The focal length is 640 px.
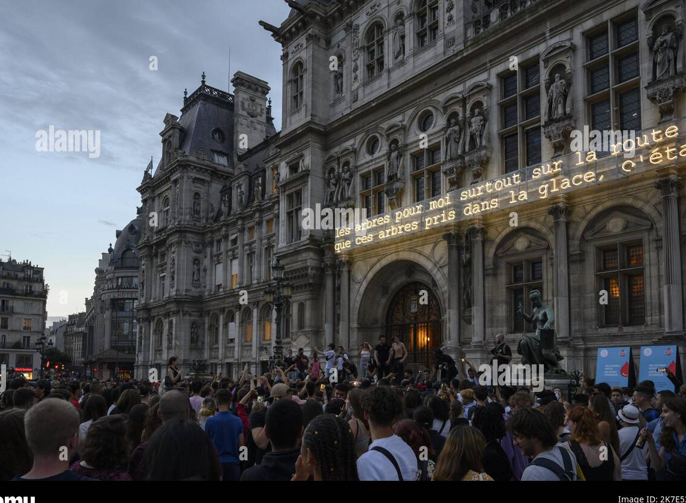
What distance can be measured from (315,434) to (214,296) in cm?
4573

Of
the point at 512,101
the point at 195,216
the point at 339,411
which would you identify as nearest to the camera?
the point at 339,411

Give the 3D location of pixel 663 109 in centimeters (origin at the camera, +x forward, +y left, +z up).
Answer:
(1894, -943, 418)

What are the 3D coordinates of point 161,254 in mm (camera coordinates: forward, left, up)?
(54793, 15648, -234)

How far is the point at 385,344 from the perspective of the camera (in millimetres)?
21336

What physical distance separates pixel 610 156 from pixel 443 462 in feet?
57.6

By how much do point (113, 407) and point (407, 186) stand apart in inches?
794

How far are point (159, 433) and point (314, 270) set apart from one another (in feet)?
89.6

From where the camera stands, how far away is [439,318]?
2707 cm

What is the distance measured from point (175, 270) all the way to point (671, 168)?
40457mm

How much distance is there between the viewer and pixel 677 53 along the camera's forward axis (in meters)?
18.9

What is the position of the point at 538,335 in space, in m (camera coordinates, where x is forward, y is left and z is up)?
(16.57, -5.04, -2.17)

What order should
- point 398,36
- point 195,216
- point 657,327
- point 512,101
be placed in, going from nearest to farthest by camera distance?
point 657,327 → point 512,101 → point 398,36 → point 195,216

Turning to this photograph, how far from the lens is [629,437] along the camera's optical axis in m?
7.56

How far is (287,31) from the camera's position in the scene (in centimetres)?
3502

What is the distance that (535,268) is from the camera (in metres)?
22.8

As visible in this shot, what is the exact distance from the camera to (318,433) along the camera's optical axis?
4.34 meters

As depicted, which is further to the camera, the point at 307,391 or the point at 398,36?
the point at 398,36

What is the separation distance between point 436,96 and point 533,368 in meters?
13.7

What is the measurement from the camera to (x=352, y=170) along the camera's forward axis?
30.4 metres

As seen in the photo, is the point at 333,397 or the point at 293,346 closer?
the point at 333,397

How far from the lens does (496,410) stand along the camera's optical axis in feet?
19.8

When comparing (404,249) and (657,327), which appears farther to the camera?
(404,249)
